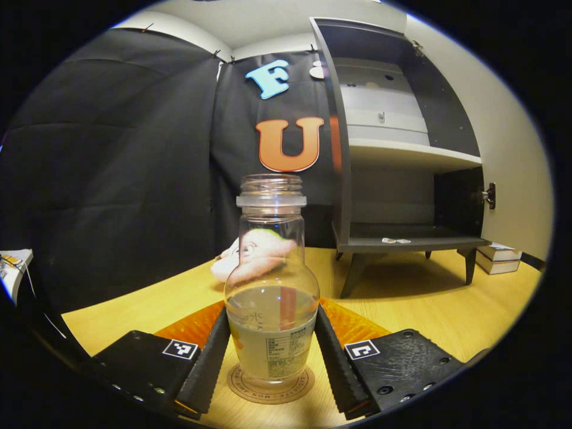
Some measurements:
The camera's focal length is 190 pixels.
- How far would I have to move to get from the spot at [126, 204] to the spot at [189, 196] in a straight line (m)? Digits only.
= 0.299
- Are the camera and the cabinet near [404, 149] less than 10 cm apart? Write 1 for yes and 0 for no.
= 0
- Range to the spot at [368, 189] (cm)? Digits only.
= 53.2
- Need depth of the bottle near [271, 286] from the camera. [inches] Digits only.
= 3.8
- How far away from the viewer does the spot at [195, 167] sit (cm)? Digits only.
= 79.0
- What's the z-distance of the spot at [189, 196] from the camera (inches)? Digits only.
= 30.8
